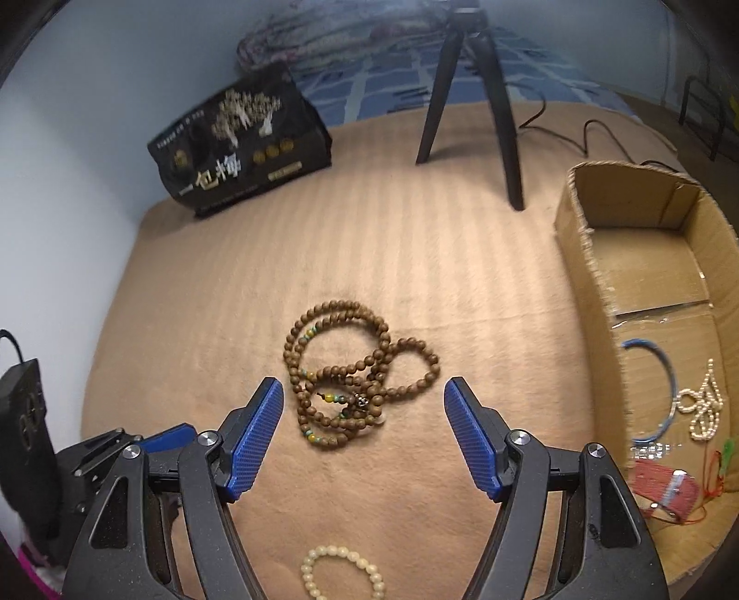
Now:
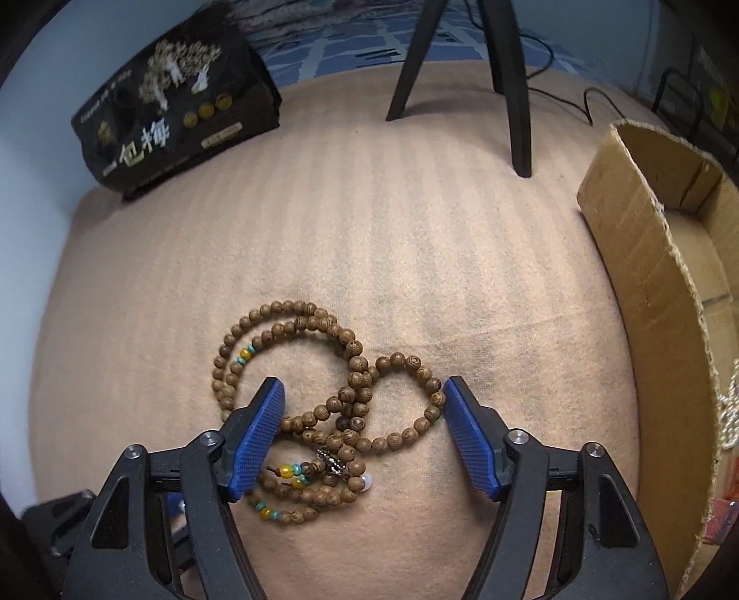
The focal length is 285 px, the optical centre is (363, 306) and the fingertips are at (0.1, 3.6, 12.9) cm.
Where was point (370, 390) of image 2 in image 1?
[391, 356]
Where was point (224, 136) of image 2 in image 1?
[287, 172]
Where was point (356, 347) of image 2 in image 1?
[385, 327]
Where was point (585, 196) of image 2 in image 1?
[557, 225]
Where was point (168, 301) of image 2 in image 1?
[248, 298]
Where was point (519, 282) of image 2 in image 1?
[498, 290]
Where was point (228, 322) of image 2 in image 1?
[297, 313]
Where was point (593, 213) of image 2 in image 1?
[562, 238]
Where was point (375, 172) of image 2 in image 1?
[404, 210]
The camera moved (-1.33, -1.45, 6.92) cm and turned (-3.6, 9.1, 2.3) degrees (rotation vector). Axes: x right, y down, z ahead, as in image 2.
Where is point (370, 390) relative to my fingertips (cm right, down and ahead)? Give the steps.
Same point in image 1: (391, 356)
Lens distortion: small
With the camera's turn undone = (391, 356) rotated by (3.6, -9.1, -2.3) degrees = (347, 337)
Parallax in y = 337 − 390 = -53 px
Pixels from centre = 337 − 306 = 31 px
Depth = (focal length × move down − pixels from centre × move ahead) ÷ parallax = (285 × (-1.45) − 31 × 6.92) ÷ (-53) = (-413.25 − 214.52) ÷ (-53) = -627.77 ÷ (-53) = 11.8 cm
Right of the camera = (x − centre x) × depth ÷ focal length = (370 − 363) × 11.8 ÷ 285 = 0.3 cm
Down from the camera = (y − centre y) × depth ÷ focal length = (390 − 306) × 11.8 ÷ 285 = 3.5 cm
Offset = (right, down, depth) − fingertips = (0.3, 3.5, 11.8) − (0.1, 3.6, 12.9) = (0.2, -0.1, -1.1) cm
Would closing now pinch that exact spot? yes
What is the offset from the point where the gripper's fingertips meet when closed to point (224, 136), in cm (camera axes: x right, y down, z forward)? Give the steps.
Same point in image 1: (287, 172)
Lens distortion: too large to triangulate
Depth by eye ≈ 21.8 cm
Right of the camera ≈ -13.7 cm
Down from the camera ≈ -16.7 cm
Offset = (right, down, depth) − fingertips = (-13.7, -16.7, 21.8) − (0.1, 3.6, 12.9) = (-13.8, -20.3, 8.9) cm
Would closing now pinch that exact spot? no
